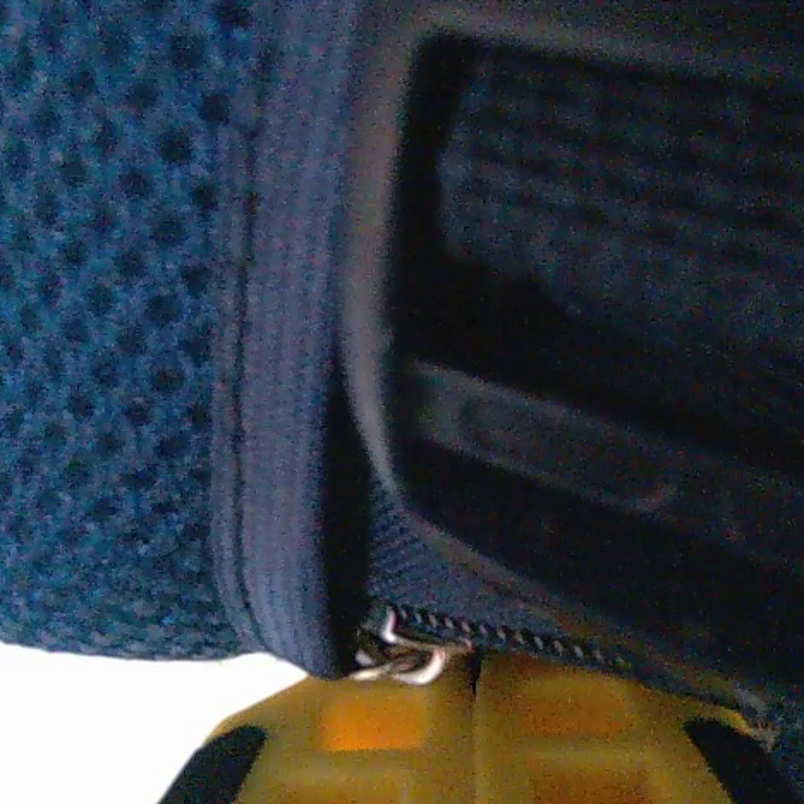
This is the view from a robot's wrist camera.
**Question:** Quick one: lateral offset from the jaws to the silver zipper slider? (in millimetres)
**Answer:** left 9 millimetres

